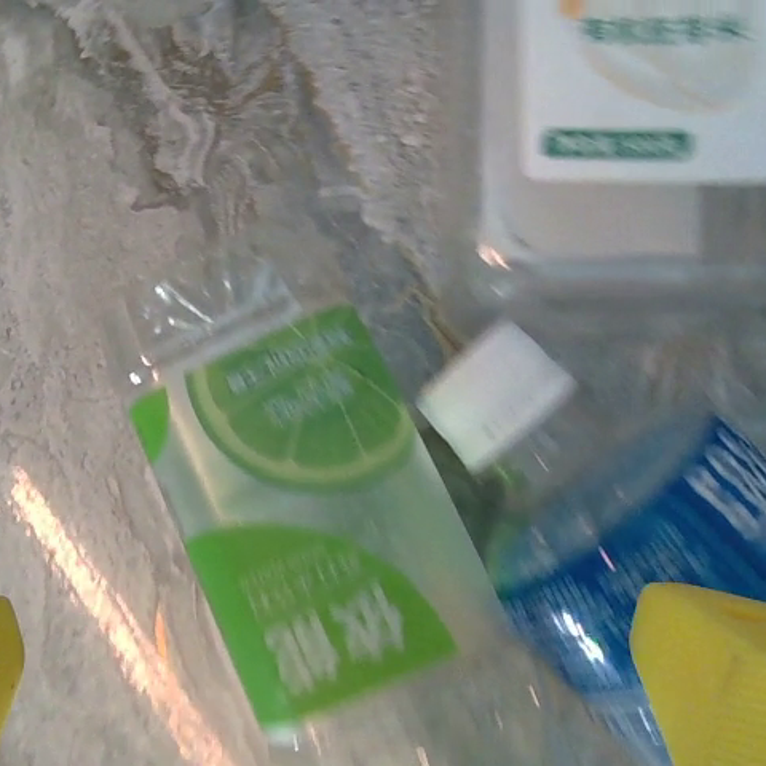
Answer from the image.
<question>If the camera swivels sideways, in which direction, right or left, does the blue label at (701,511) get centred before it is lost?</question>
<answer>Right.</answer>
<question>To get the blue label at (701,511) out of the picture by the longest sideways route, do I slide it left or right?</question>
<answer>Left.</answer>
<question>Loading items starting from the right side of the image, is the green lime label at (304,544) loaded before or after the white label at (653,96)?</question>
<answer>After.</answer>
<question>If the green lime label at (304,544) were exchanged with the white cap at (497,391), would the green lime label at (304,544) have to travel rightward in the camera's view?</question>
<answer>Yes.</answer>
